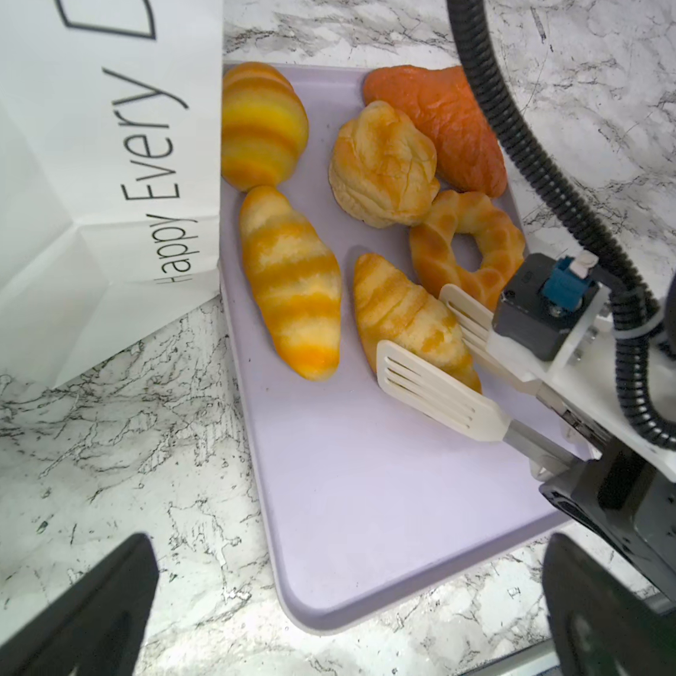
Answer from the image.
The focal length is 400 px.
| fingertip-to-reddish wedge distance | 314 millimeters |
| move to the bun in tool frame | right by 29 millimeters, up by 60 millimeters, forward by 247 millimeters |
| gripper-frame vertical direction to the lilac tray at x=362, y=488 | down |
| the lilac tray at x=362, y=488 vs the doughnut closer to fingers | the lilac tray |
